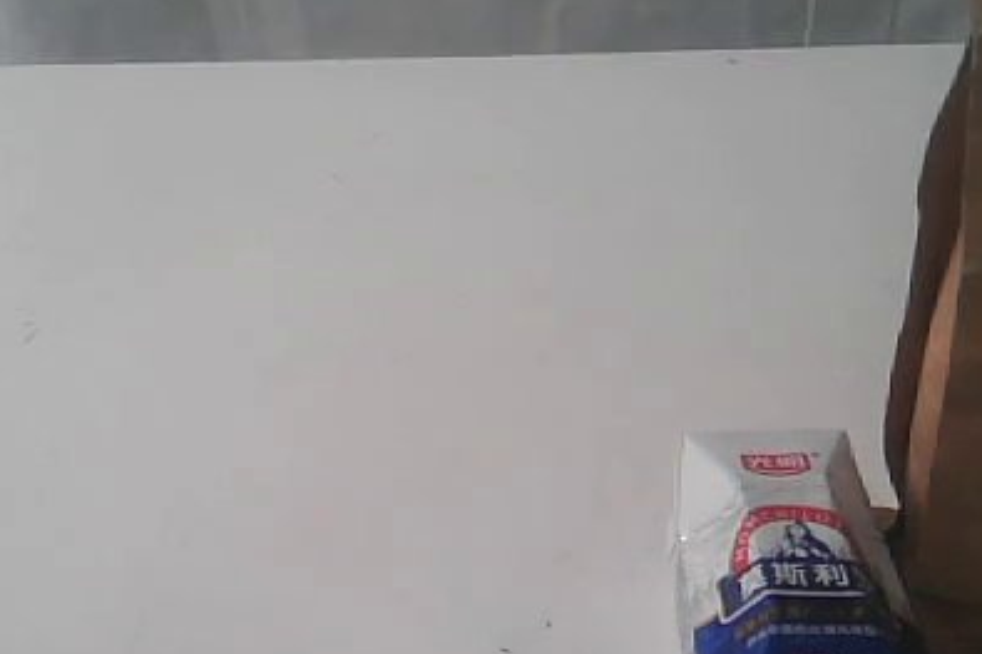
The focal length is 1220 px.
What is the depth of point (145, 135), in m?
0.653
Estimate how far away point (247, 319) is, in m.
0.492
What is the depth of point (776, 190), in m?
0.551
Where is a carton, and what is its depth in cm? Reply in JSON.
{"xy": [799, 635], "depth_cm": 26.3}
